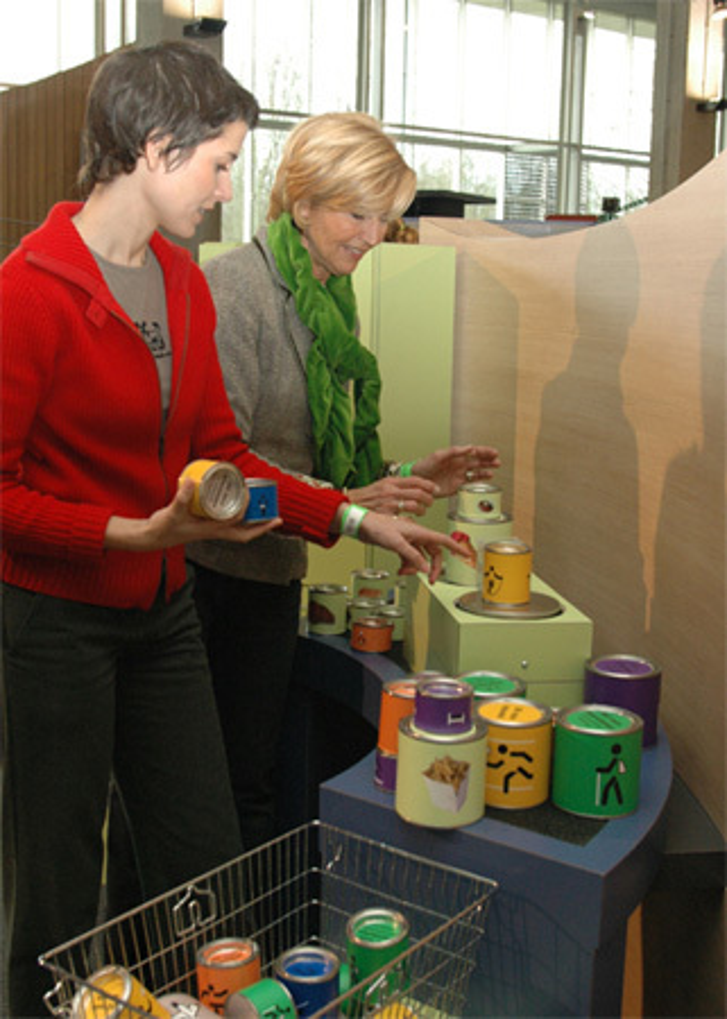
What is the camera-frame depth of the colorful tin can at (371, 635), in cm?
217.2
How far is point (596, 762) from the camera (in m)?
1.457
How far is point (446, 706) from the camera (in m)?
1.401
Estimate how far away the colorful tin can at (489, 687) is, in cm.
162.4
